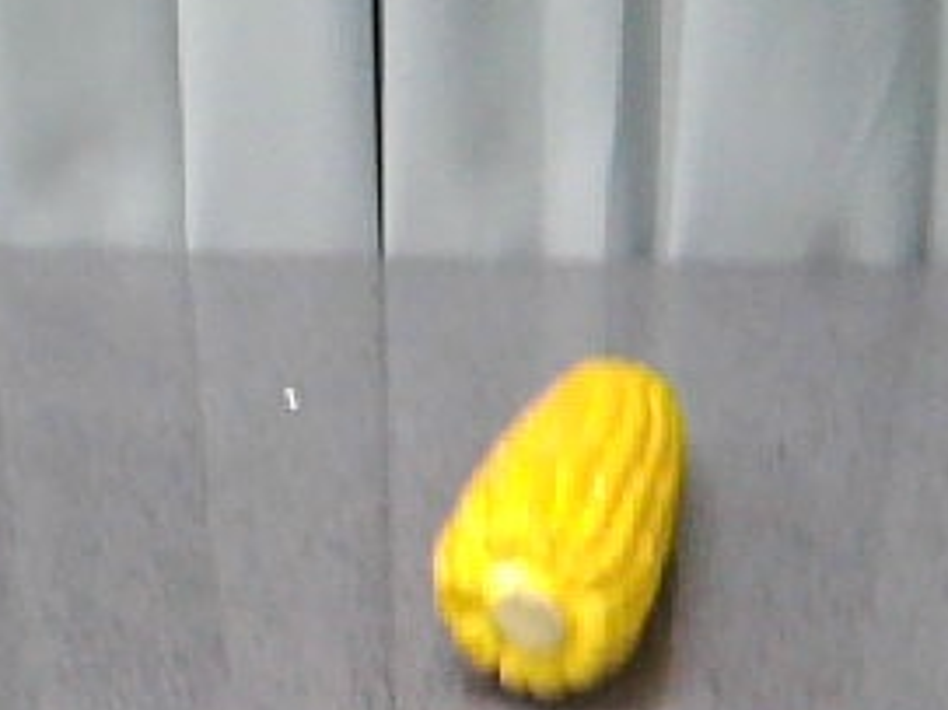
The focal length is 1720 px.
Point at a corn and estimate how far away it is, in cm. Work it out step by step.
Location: (550, 547)
Edge pixels: (466, 484), (665, 560)
Apparent size = sqrt((665 - 466)**2 + (560 - 484)**2) = 213 px
Real size ~ 5.2 cm
Distance from the camera = focal length * real size / apparent size = 1720 * 5.2 / 213 = 42.0 cm
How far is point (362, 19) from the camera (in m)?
0.75
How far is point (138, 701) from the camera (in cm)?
40.7
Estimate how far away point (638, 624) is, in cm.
39.7
